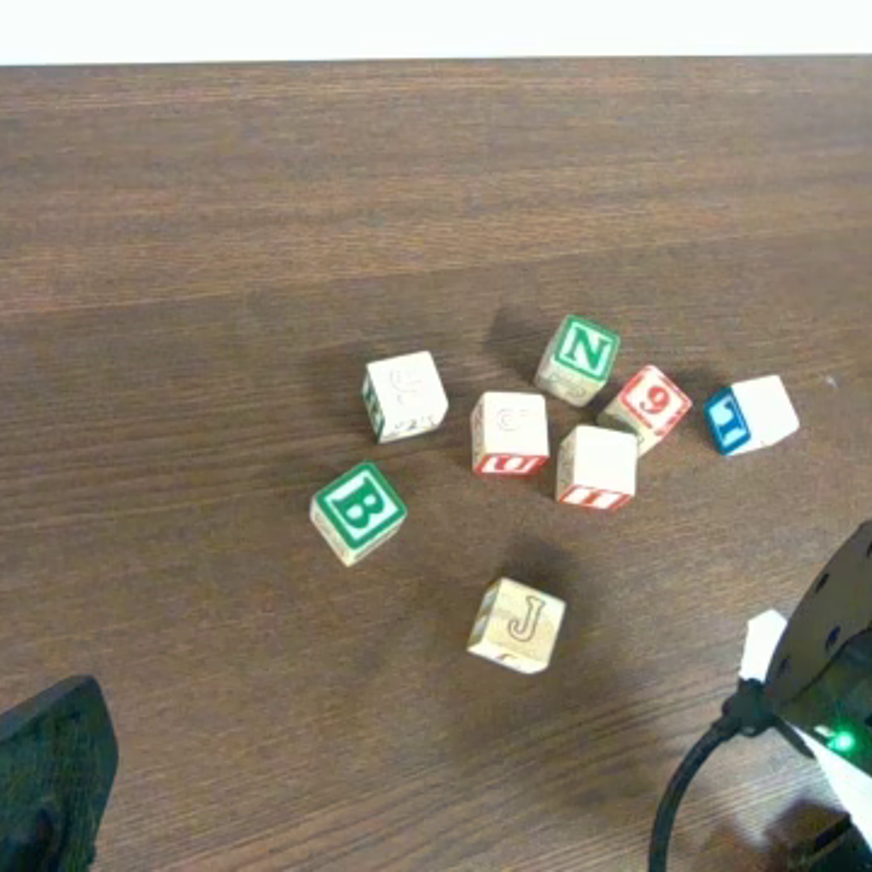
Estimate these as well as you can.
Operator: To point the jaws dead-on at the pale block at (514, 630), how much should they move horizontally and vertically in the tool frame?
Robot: right: 0.5 cm, then down: 14.7 cm
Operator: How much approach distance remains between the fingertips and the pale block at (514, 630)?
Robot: 19.2 cm
